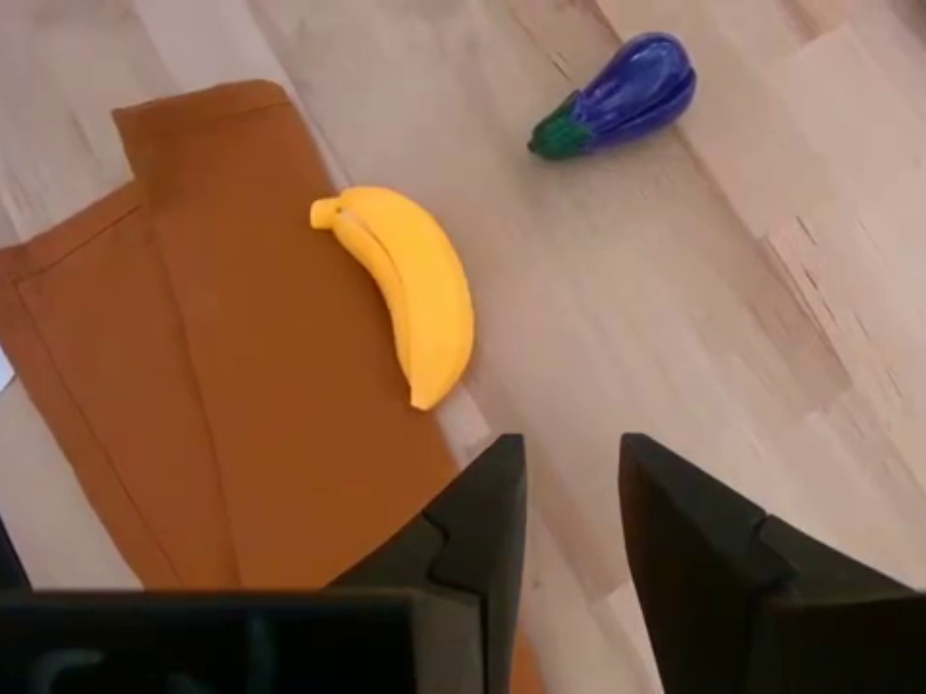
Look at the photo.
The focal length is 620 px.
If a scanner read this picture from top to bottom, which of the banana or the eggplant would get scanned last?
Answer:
the banana
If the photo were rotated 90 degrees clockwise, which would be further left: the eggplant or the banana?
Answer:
the banana
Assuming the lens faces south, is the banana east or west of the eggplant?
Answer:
east
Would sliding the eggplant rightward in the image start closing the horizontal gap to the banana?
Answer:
no
